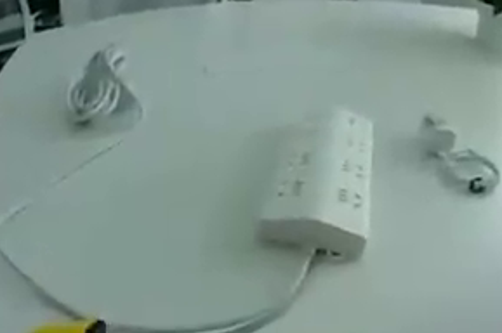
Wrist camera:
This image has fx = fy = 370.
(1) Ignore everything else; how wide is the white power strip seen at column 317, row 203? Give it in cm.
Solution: 9 centimeters
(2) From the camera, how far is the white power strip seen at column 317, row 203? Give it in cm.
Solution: 30 centimeters
